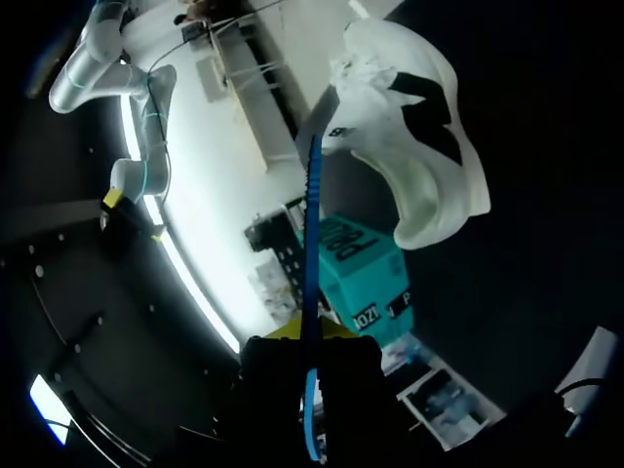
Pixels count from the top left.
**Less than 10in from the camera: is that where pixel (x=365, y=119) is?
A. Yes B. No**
A. Yes

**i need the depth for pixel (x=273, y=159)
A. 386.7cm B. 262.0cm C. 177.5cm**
B. 262.0cm

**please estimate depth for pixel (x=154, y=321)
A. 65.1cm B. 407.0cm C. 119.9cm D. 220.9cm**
D. 220.9cm

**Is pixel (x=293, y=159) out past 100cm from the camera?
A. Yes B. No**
A. Yes

